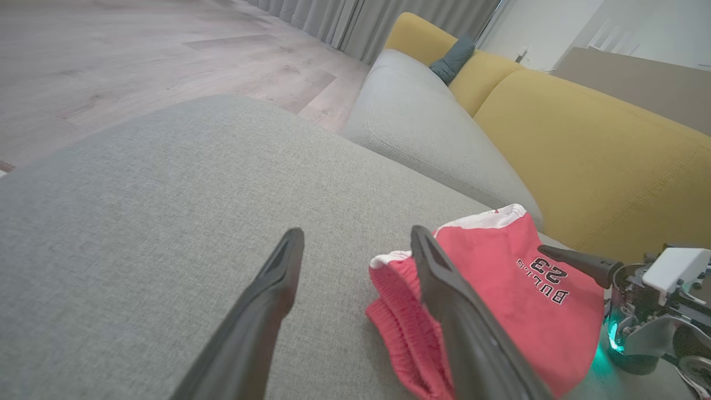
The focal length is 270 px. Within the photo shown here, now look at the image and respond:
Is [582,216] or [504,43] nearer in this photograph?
[582,216]

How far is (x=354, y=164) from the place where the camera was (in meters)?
0.365

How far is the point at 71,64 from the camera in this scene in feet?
2.848

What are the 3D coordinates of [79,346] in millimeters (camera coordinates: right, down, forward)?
(-135, 66, 125)

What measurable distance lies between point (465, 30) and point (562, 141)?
3.054 m

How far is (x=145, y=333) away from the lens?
140 mm

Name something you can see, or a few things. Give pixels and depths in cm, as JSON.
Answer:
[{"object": "shorts", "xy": [500, 289], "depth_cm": 22.8}, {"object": "elastic waistband", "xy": [400, 317], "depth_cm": 16.2}]

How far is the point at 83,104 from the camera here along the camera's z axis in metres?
0.754

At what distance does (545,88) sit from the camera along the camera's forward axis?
1030 millimetres

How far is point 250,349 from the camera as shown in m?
0.060

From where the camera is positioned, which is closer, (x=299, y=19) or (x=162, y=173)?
(x=162, y=173)

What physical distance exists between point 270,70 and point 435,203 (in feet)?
5.487

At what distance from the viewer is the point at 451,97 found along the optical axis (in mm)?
1530

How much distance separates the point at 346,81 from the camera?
7.452 ft

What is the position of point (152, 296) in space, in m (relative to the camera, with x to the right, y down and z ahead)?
(-0.116, 0.048, 0.152)

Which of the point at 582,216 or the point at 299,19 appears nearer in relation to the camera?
the point at 582,216

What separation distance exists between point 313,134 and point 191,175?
0.200 meters

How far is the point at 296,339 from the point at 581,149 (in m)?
0.915
